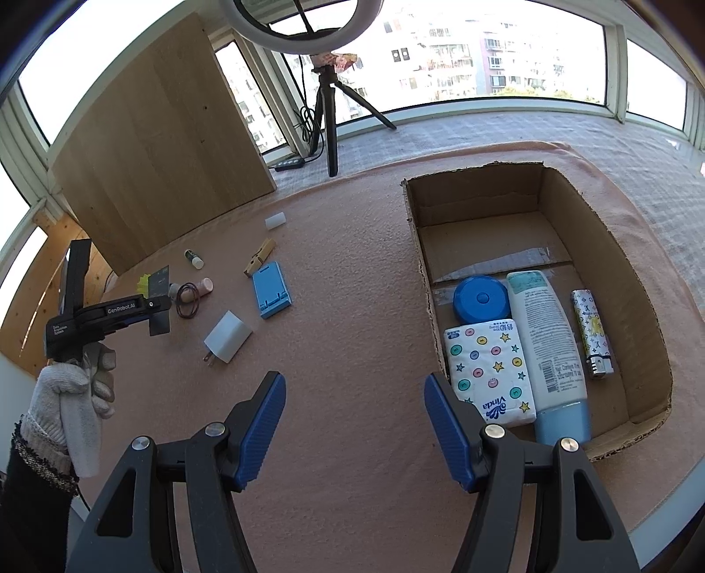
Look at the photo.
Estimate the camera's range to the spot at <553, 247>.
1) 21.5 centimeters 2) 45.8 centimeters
1) 21.5 centimeters

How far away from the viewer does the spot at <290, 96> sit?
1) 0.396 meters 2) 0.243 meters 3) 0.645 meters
1) 0.396 meters

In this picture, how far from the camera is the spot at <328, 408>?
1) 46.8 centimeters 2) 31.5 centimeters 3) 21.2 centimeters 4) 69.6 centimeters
3) 21.2 centimeters

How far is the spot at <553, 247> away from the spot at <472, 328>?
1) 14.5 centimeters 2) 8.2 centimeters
1) 14.5 centimeters

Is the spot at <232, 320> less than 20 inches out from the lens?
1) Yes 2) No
1) Yes

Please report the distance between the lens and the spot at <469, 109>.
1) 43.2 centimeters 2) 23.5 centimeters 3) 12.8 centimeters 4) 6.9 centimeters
1) 43.2 centimeters

